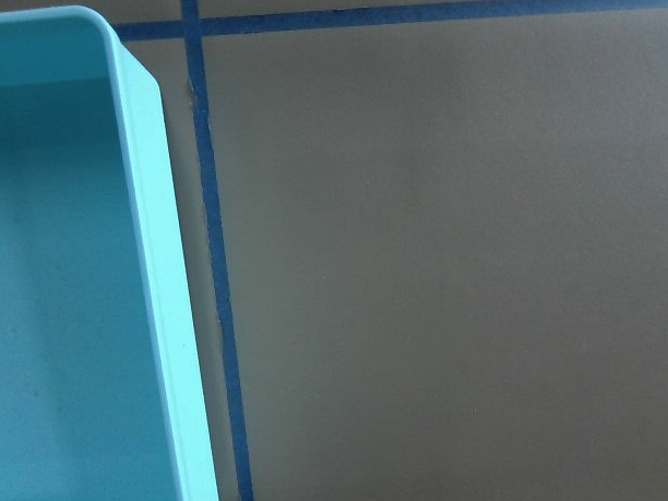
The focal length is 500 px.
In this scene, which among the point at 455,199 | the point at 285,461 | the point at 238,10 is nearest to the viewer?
the point at 238,10

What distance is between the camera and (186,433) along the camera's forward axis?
262 mm

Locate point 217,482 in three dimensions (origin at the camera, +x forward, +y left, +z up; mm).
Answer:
(357, 82, -165)

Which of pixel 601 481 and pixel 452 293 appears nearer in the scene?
pixel 452 293

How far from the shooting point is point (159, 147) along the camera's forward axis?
0.286m

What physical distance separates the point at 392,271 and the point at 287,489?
17.5 centimetres

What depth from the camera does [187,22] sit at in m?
0.303

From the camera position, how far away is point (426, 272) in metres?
0.340

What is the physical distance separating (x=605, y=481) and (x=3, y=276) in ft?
1.459

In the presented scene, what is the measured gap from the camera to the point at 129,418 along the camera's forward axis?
0.341 metres

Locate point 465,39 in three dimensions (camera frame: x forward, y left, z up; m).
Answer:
(0.315, -0.082, 0.131)

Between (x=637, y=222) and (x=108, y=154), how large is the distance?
1.145ft

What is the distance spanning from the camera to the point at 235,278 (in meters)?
0.333

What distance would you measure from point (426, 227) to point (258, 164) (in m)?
0.117

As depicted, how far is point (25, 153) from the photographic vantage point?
307 millimetres

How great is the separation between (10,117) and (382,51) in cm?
23.0

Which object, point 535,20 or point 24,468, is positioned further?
point 24,468

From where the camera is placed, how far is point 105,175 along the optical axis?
1.025 ft

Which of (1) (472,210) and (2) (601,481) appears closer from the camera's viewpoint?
(1) (472,210)

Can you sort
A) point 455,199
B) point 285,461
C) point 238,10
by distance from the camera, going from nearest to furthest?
1. point 238,10
2. point 455,199
3. point 285,461

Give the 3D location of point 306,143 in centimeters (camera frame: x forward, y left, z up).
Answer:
(32.0, 1.8, 6.8)

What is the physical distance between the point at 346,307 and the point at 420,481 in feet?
0.470

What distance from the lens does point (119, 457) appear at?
345mm
